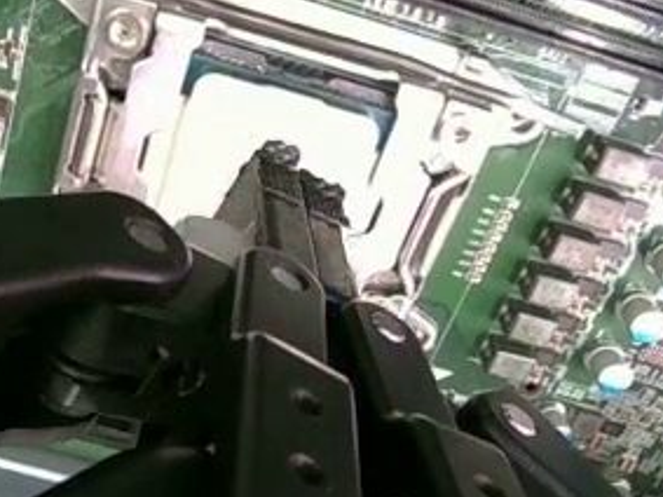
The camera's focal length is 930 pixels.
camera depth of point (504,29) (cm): 18.7
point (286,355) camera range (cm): 9.8
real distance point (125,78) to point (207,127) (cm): 1.9
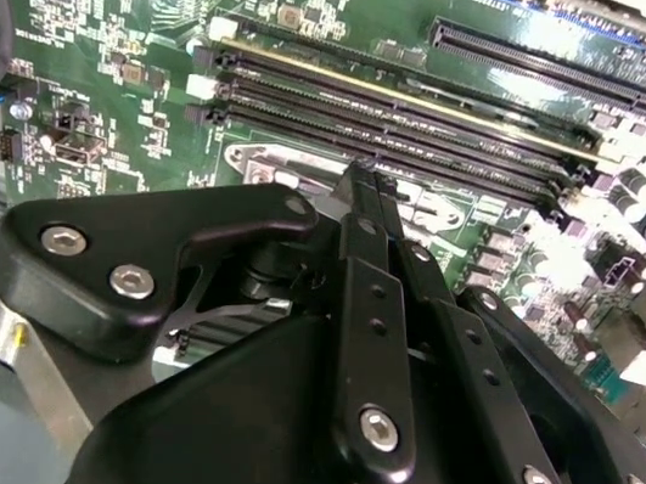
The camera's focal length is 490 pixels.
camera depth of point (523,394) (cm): 10.2
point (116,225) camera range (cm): 8.1
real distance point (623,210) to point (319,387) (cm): 17.2
